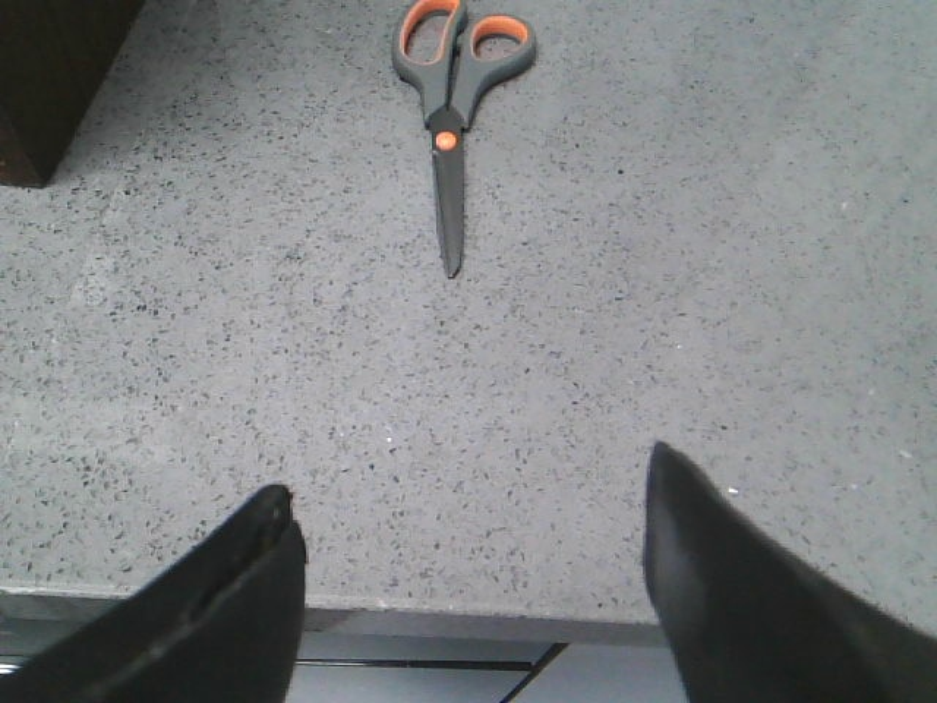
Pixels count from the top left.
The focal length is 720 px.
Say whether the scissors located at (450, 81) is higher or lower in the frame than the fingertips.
Higher
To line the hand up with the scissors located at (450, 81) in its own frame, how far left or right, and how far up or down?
Left: 13 mm; up: 62 mm
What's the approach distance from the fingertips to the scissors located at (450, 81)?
Roughly 307 mm
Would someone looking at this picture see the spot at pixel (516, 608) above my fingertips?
No
